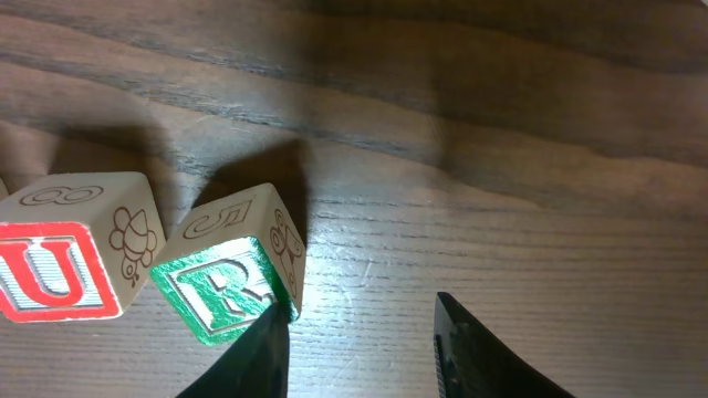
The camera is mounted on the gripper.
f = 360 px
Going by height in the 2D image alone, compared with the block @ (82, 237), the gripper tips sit lower.
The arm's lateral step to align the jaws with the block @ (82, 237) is 62 mm to the left.
